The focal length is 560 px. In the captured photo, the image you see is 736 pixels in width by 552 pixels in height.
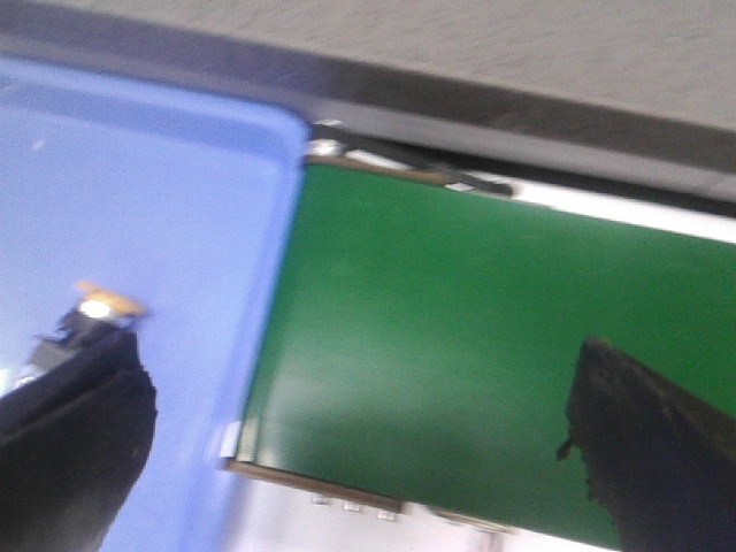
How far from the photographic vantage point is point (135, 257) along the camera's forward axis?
0.347 meters

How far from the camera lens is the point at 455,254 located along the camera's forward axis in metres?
0.278

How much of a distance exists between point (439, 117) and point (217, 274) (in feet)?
0.529

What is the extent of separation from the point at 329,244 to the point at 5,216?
0.723ft

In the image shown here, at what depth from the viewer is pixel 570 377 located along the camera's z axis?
0.844 feet

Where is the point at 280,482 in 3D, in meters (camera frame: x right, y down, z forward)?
(-0.038, 0.098, 0.240)

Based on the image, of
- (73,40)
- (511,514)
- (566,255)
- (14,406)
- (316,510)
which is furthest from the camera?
(73,40)

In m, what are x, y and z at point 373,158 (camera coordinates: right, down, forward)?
(0.002, -0.050, 0.305)

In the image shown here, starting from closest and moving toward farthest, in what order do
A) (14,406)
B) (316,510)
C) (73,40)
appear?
(14,406) < (316,510) < (73,40)

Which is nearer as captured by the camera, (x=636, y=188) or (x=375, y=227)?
(x=375, y=227)

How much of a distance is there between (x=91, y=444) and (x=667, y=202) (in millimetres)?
342

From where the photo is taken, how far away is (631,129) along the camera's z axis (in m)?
0.292

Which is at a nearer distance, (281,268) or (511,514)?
(511,514)

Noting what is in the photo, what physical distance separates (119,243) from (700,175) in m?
0.342

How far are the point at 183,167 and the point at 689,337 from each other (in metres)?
0.305

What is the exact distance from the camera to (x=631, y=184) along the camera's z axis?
338 mm

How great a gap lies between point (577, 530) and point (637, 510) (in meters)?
0.183

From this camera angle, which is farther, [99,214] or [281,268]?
[99,214]

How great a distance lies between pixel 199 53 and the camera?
1.034 ft

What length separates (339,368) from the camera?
0.258 metres

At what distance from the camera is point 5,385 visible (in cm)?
31.8

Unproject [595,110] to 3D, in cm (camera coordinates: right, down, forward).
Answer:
(11.4, -7.0, 28.6)

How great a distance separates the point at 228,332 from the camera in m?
0.329
